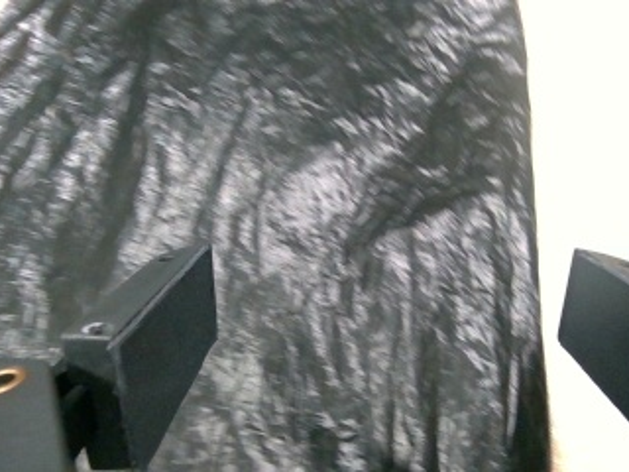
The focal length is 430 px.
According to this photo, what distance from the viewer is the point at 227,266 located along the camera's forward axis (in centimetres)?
13.1

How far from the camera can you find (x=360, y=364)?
112 mm

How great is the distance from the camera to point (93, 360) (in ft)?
0.199

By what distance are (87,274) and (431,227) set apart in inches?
4.18

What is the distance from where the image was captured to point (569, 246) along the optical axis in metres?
0.124

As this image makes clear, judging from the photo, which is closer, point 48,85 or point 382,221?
point 382,221

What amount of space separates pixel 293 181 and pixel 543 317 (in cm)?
8.7

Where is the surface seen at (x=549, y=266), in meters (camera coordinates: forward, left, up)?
(0.122, -0.070, -0.009)

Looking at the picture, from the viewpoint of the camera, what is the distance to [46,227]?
144 millimetres

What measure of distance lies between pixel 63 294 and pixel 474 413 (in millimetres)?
120

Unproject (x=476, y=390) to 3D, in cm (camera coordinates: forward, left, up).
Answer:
(10.5, -4.1, -3.9)

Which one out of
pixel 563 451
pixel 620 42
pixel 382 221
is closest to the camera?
pixel 563 451

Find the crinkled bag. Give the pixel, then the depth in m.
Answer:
(323, 197), 0.141 m

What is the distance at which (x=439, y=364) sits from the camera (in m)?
0.109

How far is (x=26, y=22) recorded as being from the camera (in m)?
0.204

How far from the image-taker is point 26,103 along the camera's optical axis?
176mm

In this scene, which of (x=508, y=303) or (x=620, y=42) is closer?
(x=508, y=303)

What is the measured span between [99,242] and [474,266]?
11.6 centimetres
